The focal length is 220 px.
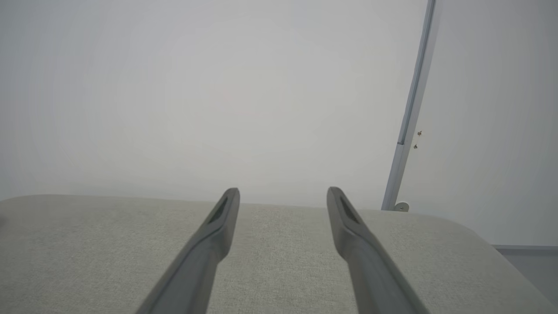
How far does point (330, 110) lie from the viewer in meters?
0.525

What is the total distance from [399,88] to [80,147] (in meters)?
0.846

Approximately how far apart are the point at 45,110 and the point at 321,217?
75.2 centimetres

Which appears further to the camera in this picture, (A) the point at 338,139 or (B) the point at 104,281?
(A) the point at 338,139

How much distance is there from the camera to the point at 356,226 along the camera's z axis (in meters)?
0.080

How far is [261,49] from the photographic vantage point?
0.477 m

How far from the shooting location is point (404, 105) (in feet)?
1.698

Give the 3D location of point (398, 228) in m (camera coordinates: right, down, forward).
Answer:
(0.215, 0.128, 0.377)

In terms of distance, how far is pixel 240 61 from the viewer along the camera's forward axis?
0.486m

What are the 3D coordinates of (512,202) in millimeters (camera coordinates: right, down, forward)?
(723, 141, 625)

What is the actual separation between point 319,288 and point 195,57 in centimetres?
50.3

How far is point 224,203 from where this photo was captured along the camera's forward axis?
9.9cm

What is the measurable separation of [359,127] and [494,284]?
372mm

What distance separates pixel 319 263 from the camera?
29.7 centimetres

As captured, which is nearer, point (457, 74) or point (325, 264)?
point (325, 264)

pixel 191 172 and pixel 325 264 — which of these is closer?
pixel 325 264

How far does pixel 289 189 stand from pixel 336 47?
0.368m

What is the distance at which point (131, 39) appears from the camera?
46.6 cm

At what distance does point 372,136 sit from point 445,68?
24.6 cm

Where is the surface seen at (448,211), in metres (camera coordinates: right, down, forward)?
(0.525, 0.170, 0.644)

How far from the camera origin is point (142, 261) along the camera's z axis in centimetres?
30.1

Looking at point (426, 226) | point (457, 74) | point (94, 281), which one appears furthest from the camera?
point (457, 74)

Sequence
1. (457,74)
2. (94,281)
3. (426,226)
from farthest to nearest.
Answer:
(457,74), (426,226), (94,281)
